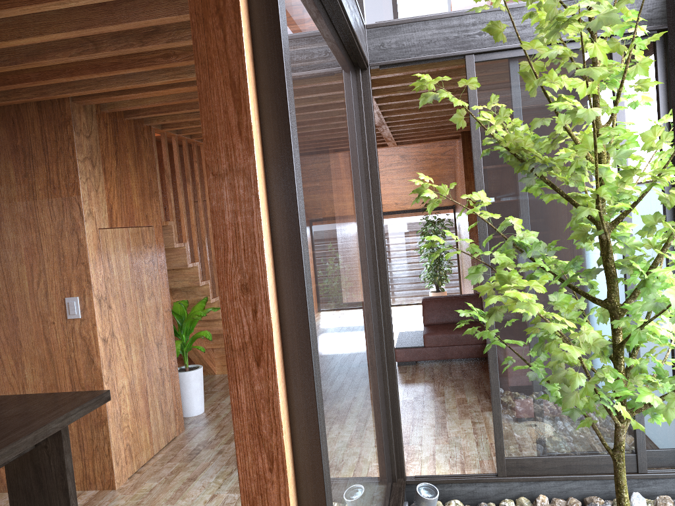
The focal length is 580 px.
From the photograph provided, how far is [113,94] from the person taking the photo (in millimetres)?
3323

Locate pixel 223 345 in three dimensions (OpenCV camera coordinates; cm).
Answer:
(-124, 89, 584)

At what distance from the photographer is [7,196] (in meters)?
3.44

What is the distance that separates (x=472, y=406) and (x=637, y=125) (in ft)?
7.65

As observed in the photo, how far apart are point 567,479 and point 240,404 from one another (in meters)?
2.58

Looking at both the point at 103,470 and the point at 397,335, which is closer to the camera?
the point at 103,470

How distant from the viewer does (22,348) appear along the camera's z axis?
11.5 ft

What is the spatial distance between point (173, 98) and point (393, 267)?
6347mm

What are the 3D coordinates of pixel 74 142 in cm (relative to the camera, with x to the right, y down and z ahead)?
(-157, -65, 336)

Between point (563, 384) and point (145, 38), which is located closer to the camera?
point (563, 384)

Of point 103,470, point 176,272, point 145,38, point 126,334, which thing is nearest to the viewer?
point 145,38

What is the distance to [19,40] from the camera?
7.54 ft

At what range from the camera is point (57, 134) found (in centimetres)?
337

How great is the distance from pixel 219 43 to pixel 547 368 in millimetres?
2611

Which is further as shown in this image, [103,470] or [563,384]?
[103,470]

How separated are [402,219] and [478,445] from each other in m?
6.10

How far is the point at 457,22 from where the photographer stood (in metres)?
3.03

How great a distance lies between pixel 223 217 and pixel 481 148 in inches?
88.1

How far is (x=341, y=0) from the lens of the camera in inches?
84.1

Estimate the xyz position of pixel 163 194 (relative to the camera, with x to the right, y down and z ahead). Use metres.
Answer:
(-1.97, -0.67, 6.27)

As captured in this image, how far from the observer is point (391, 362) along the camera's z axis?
3.21 meters

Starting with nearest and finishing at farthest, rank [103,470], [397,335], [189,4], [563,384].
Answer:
[189,4]
[563,384]
[103,470]
[397,335]

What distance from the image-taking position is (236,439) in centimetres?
114
